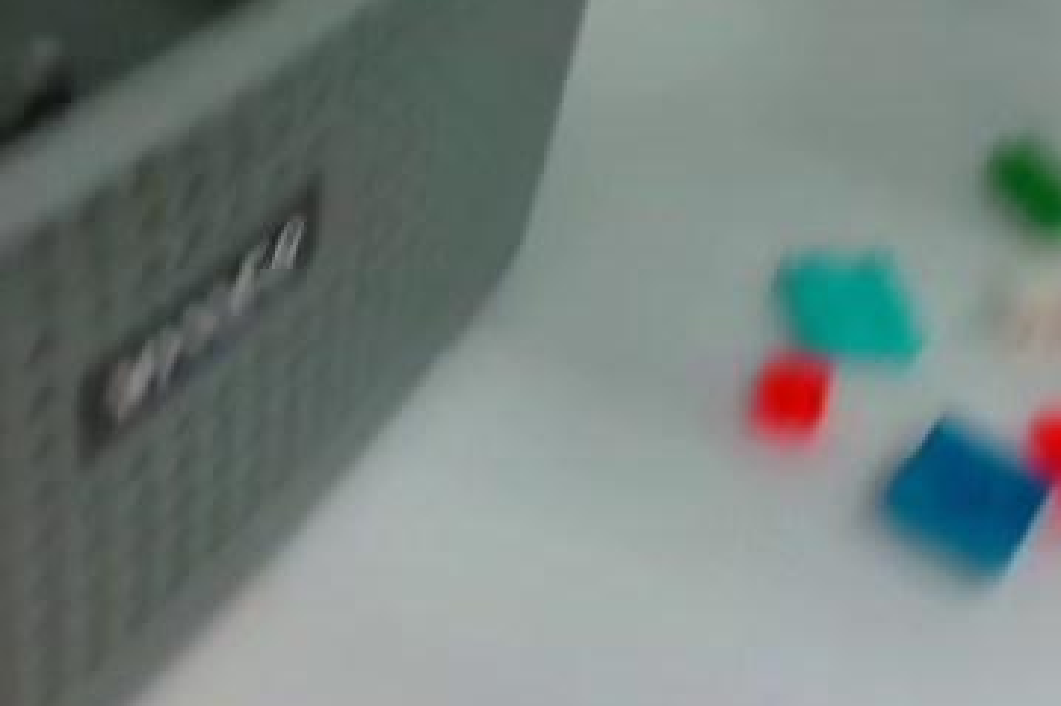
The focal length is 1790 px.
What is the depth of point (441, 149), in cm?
34.1
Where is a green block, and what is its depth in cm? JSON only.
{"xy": [1035, 184], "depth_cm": 51.5}
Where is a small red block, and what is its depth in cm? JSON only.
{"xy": [793, 385], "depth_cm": 42.8}
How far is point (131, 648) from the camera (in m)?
0.316
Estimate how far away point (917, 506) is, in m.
0.407
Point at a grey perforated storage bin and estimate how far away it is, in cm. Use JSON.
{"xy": [4, 435], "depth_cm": 24.2}
